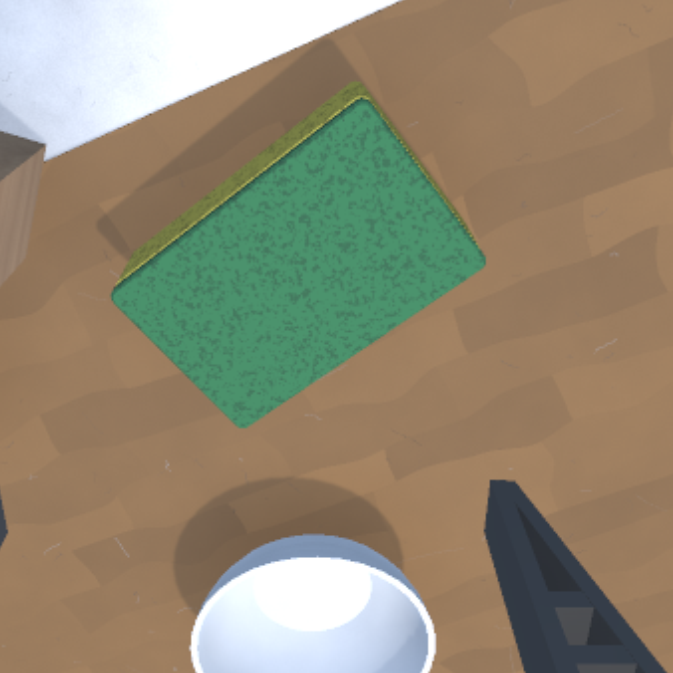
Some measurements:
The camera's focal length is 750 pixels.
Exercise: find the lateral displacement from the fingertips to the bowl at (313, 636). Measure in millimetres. right by 11 millimetres
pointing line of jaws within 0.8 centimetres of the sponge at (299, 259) no
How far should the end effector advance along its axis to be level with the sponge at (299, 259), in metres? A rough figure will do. 0.14 metres
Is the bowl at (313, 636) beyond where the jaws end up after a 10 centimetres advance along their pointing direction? yes
